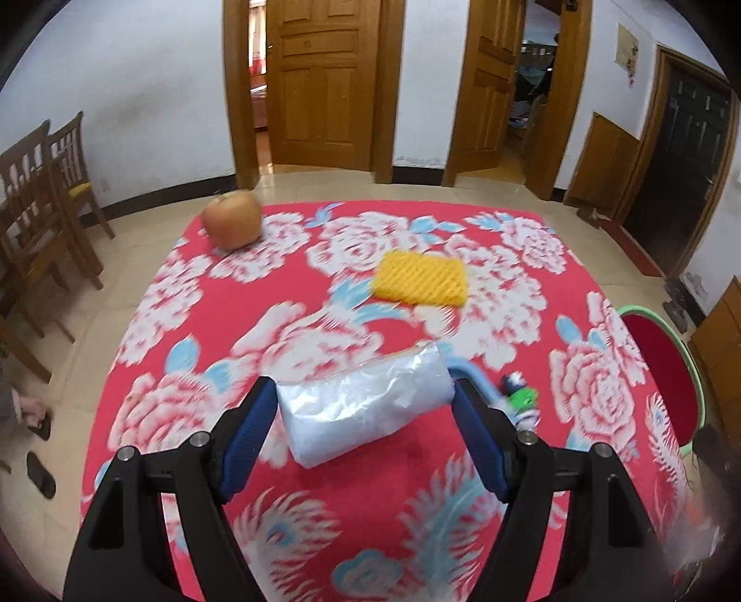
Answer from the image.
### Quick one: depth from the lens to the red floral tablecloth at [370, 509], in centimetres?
13.4

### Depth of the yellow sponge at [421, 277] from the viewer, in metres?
0.247

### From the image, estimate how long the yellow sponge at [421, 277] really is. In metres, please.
0.085

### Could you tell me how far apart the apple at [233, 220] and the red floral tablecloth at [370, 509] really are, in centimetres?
27.8

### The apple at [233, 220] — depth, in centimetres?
25.9

